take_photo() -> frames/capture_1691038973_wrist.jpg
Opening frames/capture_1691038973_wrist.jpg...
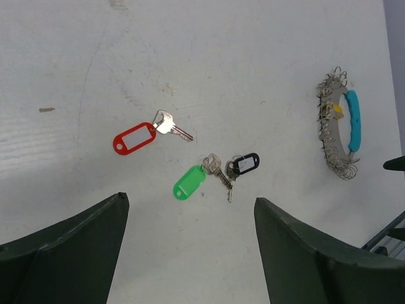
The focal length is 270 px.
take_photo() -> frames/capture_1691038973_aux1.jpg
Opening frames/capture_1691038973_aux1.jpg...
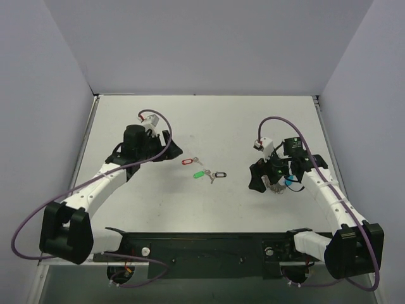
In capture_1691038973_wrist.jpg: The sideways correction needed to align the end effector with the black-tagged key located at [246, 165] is 2.6 inches right.
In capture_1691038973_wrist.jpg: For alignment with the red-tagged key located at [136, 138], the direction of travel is left.
